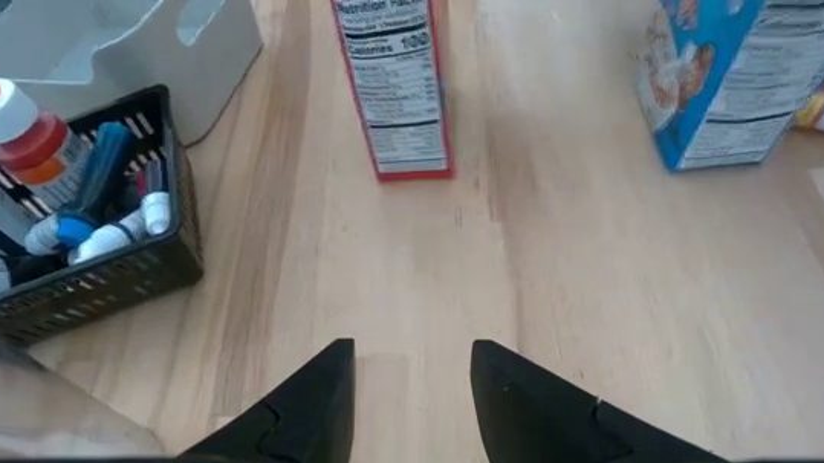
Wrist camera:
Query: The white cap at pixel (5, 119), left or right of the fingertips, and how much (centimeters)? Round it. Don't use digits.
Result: left by seventeen centimetres
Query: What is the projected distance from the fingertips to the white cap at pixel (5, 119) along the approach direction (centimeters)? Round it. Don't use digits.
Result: thirteen centimetres
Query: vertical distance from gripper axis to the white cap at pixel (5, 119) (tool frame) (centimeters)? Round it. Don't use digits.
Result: up by five centimetres
